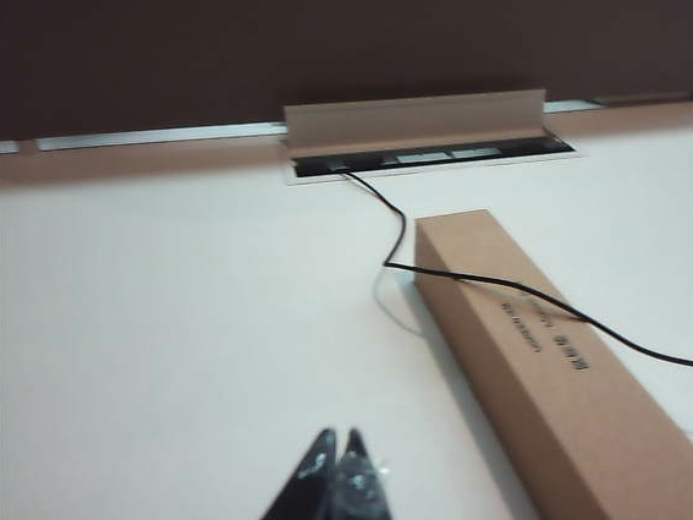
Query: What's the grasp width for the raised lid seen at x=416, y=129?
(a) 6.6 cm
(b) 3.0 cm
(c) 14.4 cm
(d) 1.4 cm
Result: (a) 6.6 cm
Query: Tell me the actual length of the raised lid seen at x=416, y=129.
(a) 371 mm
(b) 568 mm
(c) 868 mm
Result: (a) 371 mm
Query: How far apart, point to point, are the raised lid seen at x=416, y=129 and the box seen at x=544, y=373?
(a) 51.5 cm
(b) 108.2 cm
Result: (a) 51.5 cm
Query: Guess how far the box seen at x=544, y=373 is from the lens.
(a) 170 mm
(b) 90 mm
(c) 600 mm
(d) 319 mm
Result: (d) 319 mm
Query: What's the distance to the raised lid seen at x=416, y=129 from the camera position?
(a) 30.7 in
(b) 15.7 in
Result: (a) 30.7 in
